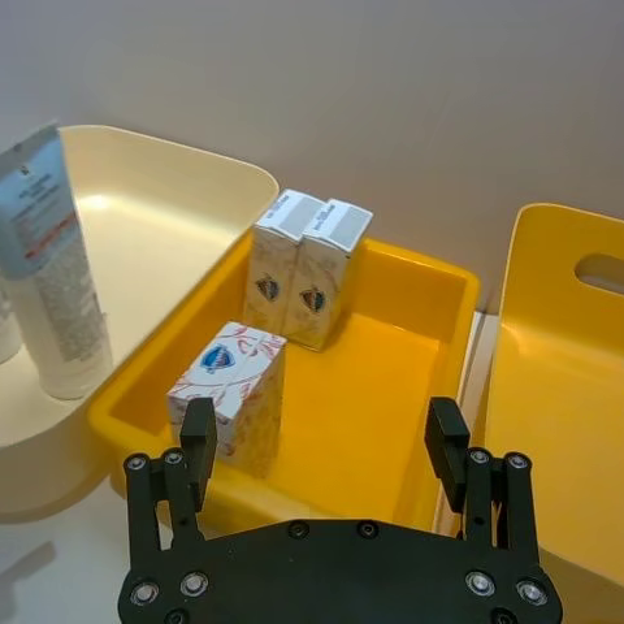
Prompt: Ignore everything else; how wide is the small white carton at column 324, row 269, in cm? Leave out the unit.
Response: 3.8

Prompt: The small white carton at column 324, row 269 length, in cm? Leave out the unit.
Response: 11.4

